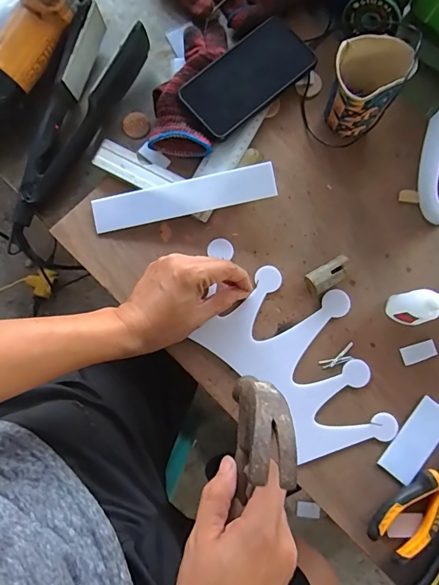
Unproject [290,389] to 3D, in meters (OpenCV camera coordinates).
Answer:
(0.078, 0.106, 0.466)

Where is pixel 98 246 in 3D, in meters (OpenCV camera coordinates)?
(-0.139, -0.053, 0.489)

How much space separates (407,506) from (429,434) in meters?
0.079

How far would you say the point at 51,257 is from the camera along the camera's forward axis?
124.8 centimetres

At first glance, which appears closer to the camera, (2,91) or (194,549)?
(194,549)

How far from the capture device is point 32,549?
1.037 ft

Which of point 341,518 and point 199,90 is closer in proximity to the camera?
point 341,518

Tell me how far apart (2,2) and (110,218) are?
0.293 meters

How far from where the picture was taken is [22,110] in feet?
1.775

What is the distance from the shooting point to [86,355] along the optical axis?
392 millimetres

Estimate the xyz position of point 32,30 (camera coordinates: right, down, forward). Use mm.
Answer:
(-216, -302, 491)

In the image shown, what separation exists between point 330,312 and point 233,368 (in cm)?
12.7

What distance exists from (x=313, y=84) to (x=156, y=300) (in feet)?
1.101

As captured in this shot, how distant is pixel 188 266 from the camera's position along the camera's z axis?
40.8 cm

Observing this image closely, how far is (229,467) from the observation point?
0.337 meters

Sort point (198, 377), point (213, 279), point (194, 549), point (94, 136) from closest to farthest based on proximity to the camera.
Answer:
1. point (194, 549)
2. point (213, 279)
3. point (198, 377)
4. point (94, 136)

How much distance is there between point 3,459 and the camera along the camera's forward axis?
0.397 meters

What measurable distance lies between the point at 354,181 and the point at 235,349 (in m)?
0.246

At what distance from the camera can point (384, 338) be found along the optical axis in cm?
48.2

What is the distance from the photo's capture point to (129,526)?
41.3 cm

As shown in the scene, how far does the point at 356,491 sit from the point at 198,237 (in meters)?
0.327

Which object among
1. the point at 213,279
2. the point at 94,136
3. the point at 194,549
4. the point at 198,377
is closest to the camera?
the point at 194,549

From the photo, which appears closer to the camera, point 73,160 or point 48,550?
point 48,550
